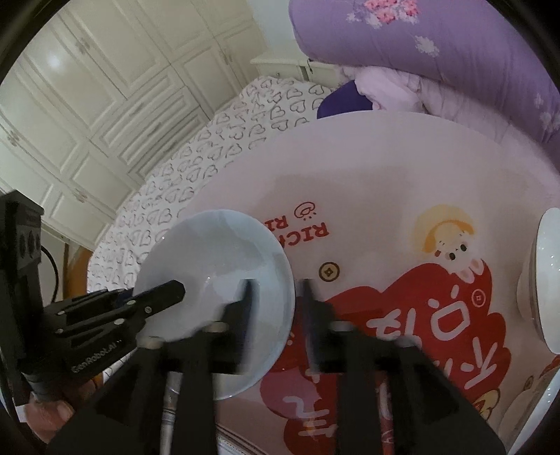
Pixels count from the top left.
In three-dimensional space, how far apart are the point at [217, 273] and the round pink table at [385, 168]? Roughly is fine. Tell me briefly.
Around 7 inches.
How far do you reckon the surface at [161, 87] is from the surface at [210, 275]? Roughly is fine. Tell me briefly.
Roughly 60 inches in a straight line.
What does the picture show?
A round pinkish table with red cartoon artwork and white dishes on it is seen from above, with black gripper parts in view and a patterned floor and white cabinets behind.
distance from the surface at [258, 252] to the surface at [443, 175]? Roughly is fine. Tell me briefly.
Estimated: 8 inches.
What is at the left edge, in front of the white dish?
It is a black camera-like device with a cylindrical part pointing toward the dish.
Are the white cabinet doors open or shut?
Shut.
